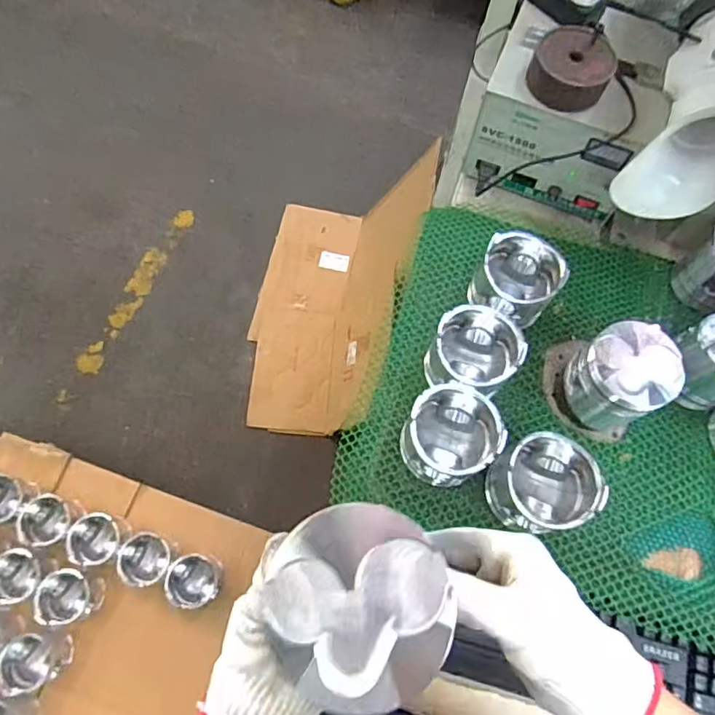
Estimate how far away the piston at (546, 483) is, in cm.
54.9
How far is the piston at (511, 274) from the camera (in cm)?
63.3
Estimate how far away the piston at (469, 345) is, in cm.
59.5
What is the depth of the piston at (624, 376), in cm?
57.6
